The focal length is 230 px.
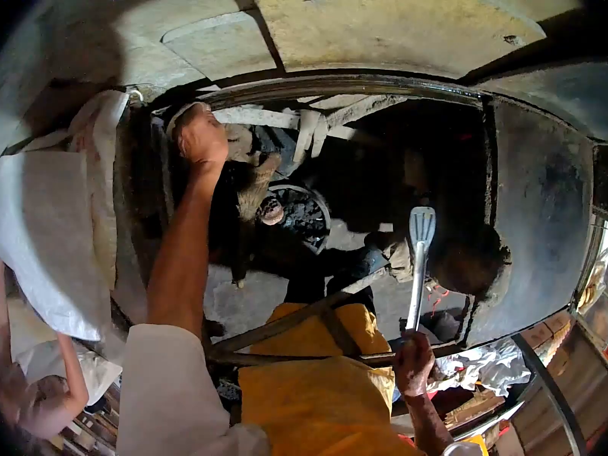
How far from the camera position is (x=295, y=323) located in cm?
63.4

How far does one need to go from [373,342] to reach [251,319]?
908mm

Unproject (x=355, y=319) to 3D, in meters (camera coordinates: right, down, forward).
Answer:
(0.150, 0.268, 0.635)

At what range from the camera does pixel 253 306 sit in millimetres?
1242

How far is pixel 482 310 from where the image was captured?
15.80 inches

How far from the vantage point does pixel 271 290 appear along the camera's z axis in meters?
1.178

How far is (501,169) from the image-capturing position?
1.099 feet

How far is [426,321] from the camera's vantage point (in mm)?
1206

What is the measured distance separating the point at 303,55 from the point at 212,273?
1181 mm

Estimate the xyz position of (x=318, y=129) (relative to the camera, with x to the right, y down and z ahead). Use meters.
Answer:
(0.035, -0.250, 0.556)

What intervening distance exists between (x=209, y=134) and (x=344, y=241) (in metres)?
0.927

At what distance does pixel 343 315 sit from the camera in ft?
2.112

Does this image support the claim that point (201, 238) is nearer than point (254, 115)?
Yes

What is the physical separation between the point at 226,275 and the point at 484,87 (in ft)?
4.324

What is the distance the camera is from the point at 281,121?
51.1cm

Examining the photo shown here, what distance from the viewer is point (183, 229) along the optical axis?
30.3 cm

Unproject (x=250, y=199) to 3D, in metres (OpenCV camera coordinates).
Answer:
(-0.196, -0.104, 0.831)

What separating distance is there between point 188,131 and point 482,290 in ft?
2.194

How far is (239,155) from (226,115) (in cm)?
19.1
